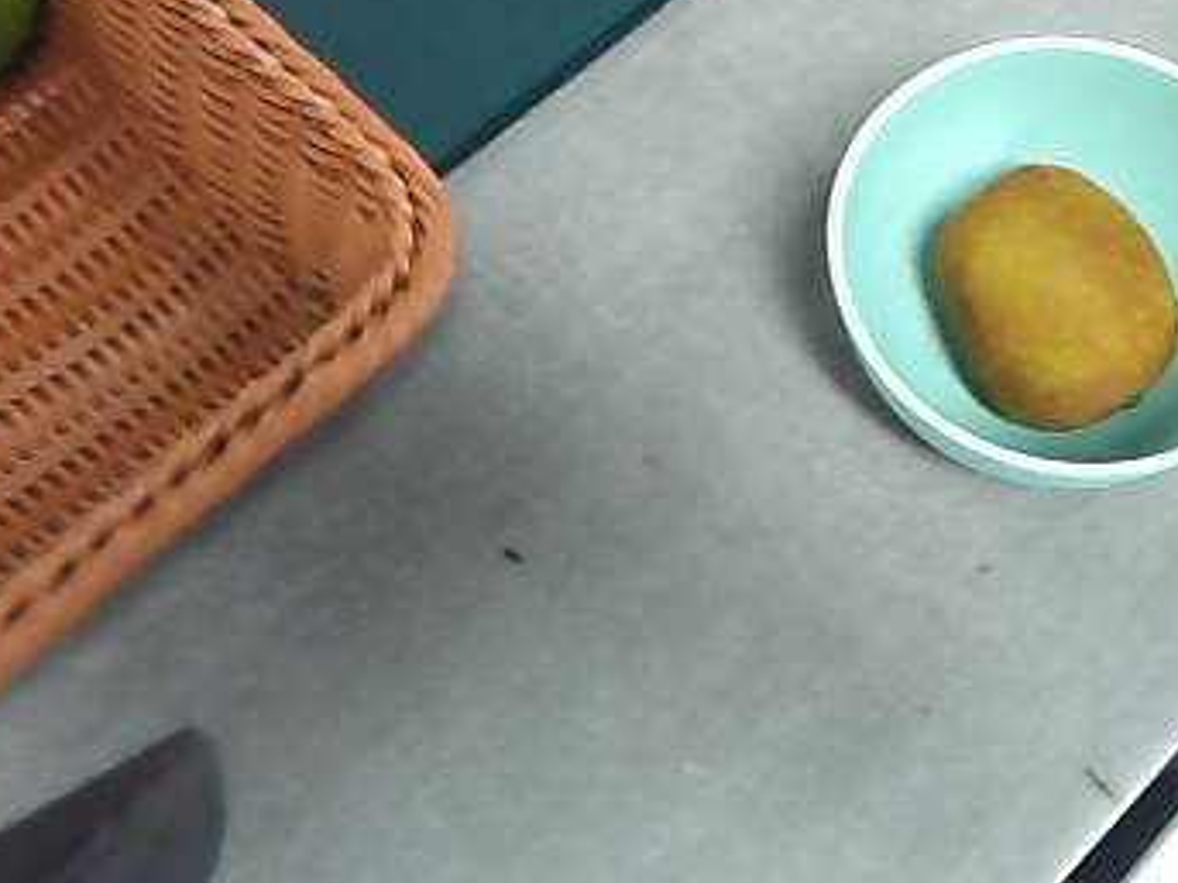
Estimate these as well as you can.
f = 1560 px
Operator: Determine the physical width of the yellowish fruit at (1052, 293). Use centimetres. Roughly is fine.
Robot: Approximately 6 cm.
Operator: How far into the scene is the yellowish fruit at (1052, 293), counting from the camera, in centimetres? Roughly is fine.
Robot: Somewhere near 39 cm.
